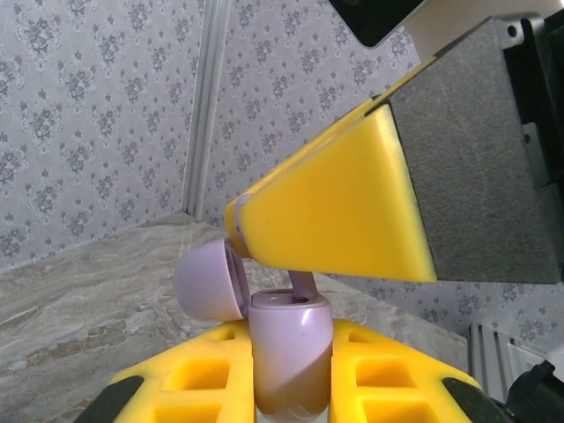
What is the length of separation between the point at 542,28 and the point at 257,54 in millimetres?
785

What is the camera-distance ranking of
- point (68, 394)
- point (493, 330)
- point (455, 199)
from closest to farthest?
point (455, 199)
point (68, 394)
point (493, 330)

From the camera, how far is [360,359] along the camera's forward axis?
6.7 centimetres

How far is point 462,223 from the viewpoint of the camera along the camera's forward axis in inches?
2.42

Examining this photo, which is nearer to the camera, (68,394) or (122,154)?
(68,394)

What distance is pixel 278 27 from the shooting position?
2.408 feet

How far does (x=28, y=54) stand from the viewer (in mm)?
495

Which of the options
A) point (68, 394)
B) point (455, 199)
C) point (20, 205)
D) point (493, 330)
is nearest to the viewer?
point (455, 199)

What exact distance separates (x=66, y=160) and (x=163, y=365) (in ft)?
2.138

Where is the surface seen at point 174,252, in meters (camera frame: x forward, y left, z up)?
(0.710, 0.216, -0.084)

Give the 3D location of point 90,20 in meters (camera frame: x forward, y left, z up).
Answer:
(0.557, 0.309, 0.311)

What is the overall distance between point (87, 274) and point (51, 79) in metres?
0.317

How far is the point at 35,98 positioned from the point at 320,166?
62.0cm

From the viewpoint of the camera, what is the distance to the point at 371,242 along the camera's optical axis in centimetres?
6.2

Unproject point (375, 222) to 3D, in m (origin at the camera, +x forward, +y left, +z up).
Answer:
(0.061, -0.017, -0.002)

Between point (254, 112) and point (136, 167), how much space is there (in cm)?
29.4

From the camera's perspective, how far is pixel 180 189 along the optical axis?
911mm

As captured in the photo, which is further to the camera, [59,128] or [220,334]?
[59,128]

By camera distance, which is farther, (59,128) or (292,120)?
(292,120)

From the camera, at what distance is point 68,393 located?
0.389m

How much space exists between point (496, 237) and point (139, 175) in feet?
2.593

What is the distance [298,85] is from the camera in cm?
74.3

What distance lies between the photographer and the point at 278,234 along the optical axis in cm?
6.3
